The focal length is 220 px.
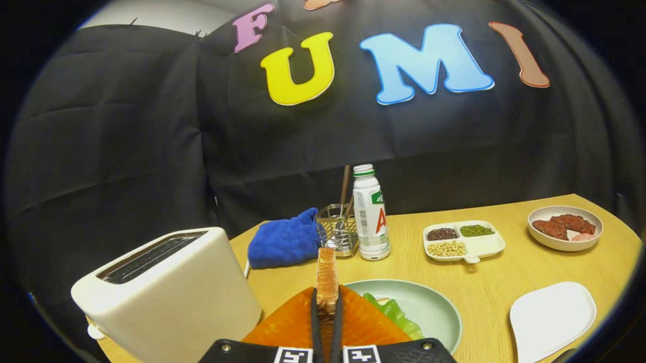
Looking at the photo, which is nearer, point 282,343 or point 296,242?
point 282,343

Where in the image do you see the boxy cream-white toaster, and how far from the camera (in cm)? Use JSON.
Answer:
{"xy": [173, 301], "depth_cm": 12.8}

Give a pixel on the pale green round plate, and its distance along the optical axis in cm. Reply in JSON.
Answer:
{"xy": [439, 306], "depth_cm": 20.7}

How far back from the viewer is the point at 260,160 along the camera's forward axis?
31.87 inches

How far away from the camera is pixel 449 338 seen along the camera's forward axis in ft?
0.48

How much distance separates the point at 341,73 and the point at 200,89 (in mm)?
755

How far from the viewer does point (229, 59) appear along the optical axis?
2.700 feet

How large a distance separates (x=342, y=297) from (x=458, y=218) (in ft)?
1.67

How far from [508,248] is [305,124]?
0.68m

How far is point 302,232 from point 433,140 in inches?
16.84

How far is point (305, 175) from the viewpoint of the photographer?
0.73 metres

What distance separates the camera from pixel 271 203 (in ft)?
2.71

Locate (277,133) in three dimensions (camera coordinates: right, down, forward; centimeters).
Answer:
(-16.0, -19.7, 75.5)

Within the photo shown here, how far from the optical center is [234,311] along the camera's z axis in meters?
0.20

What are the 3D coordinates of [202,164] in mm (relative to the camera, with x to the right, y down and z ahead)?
(-582, -108, 964)

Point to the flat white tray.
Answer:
(551, 319)

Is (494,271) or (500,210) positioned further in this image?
(500,210)

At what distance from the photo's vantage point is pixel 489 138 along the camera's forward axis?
0.46 m

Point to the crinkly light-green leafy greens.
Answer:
(393, 313)

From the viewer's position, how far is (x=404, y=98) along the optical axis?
538 mm

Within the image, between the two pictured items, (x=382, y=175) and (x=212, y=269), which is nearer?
(x=212, y=269)
